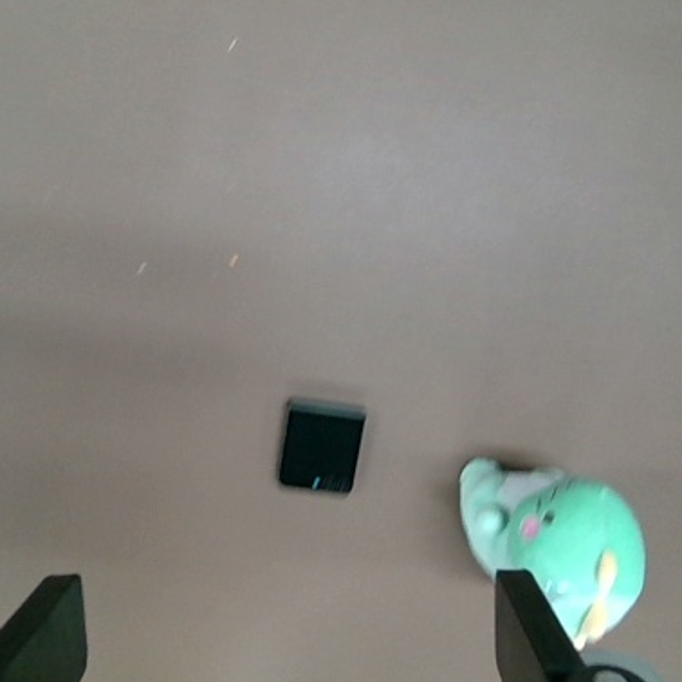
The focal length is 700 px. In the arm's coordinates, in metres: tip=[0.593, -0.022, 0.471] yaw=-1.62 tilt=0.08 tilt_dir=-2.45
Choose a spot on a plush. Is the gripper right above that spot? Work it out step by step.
Plush: pixel (558, 525)
Going straight down, the gripper lands at: (290, 307)
Offset right in the image ≈ 0.192 m
Offset up in the image ≈ -0.147 m
Image right, in the arm's axes = (cos(yaw), sin(yaw)) = (cos(-1.62), sin(-1.62)) = (-0.049, -0.999)
Image up, in the arm's axes = (-sin(yaw), cos(yaw)) = (0.999, -0.049)
Move = offset right × image right + offset up × image up = 0.192 × (-0.049, -0.999) + (-0.147) × (0.999, -0.049) = (-0.156, -0.185) m
Goal = tip + move = (0.593, -0.022) + (-0.156, -0.185) = (0.437, -0.207) m
Distance to move = √((-0.156)² + (-0.185)²) = 0.242 m
Lined up (within 0.02 m)? 0.242 ≥ 0.02, so no
